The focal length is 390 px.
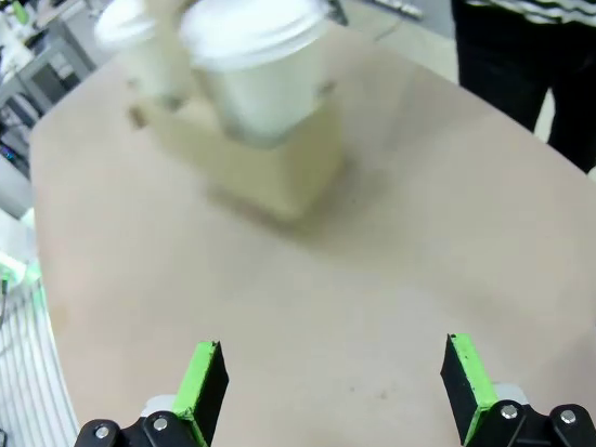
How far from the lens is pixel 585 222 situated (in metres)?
0.313

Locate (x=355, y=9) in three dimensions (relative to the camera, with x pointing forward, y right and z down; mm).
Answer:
(2227, 354, -1361)

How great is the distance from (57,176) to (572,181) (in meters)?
0.766

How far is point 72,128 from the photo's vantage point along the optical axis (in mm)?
693

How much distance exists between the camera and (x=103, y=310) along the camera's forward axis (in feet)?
1.399

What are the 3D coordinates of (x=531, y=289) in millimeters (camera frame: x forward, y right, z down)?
(300, 204, 56)

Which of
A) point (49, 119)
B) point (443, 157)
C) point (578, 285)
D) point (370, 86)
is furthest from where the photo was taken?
point (49, 119)

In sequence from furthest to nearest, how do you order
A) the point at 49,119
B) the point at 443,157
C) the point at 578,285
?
the point at 49,119 > the point at 443,157 > the point at 578,285

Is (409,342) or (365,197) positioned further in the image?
(365,197)

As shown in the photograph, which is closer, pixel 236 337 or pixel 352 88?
pixel 236 337

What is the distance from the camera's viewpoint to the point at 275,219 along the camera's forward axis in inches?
16.48

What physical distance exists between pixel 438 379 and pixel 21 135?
2.404 m

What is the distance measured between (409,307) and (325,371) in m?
0.091

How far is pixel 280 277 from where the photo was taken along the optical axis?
380mm

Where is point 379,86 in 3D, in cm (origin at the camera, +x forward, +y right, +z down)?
(48.6, 10.5, -18.0)

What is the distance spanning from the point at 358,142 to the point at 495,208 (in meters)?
0.173

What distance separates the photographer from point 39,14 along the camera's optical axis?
1576 mm

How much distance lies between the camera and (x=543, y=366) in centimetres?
26.4

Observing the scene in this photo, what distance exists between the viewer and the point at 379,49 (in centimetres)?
53.1

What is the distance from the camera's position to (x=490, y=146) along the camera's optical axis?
0.390 m

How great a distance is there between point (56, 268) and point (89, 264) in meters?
0.072

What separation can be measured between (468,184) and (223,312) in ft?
0.911

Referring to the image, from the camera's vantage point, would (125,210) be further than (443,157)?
Yes
